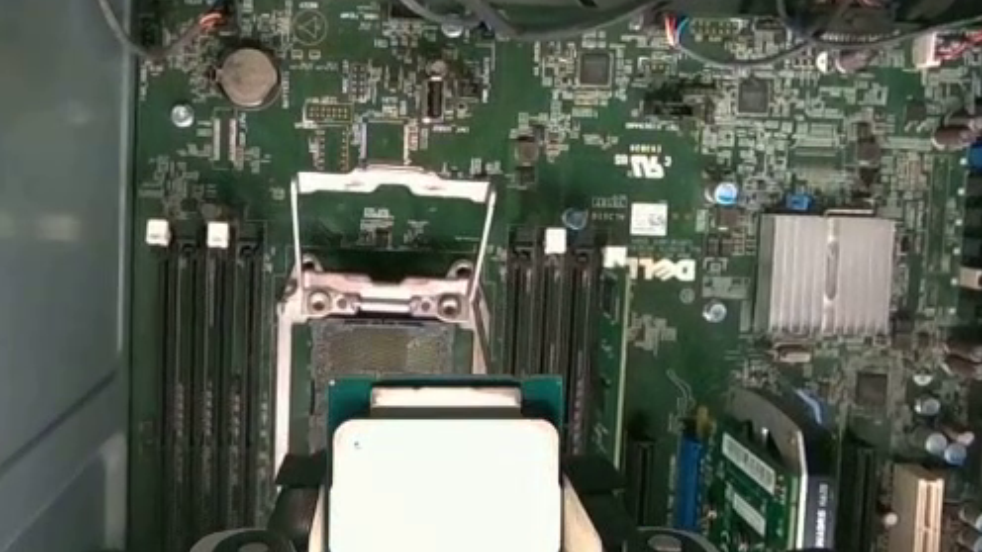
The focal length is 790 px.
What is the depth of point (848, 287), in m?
0.280
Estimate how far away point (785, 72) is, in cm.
28.6
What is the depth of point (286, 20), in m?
0.282
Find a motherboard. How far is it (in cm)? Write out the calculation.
Position in the image: (717, 246)
Endpoints: (133, 274), (962, 320)
Size in pixels = sqrt((962 - 133)^2 + (320 - 274)^2) = 830 px
True size: about 30.9 cm
Distance from the camera = focal length * true size / size in pixels = 790 * 30.9 / 830 = 29.4 cm
